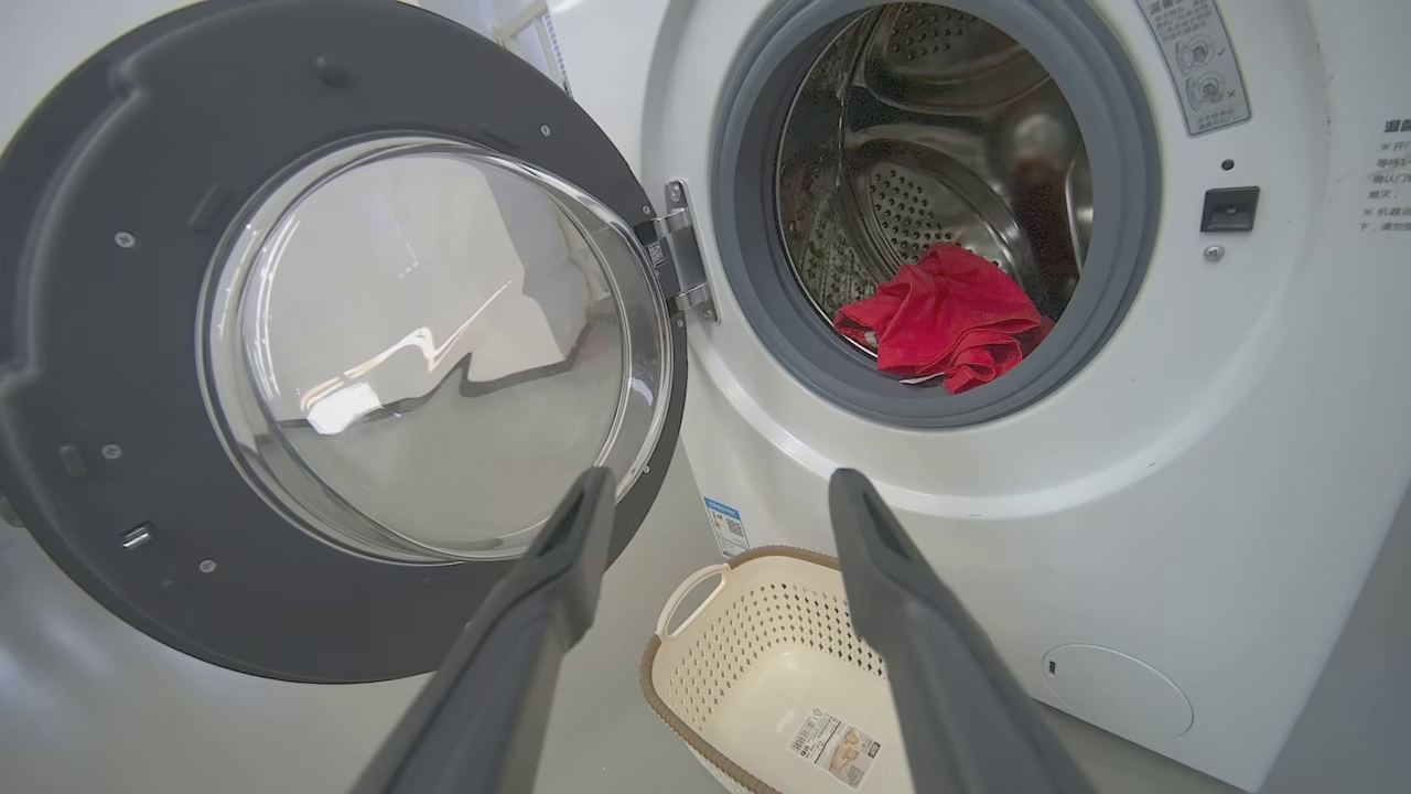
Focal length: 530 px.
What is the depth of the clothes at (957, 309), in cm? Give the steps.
True size ≈ 12.9 cm
Edges: (889, 374), (1000, 269)
Size in pixels = √((1000 - 889)² + (374 - 269)²) = 153 px
Distance = focal length · true size / size in pixels = 530 · 12.9 / 153 = 44.7 cm
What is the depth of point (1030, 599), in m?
0.404
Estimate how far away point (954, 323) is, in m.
0.447
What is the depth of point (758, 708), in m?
0.536
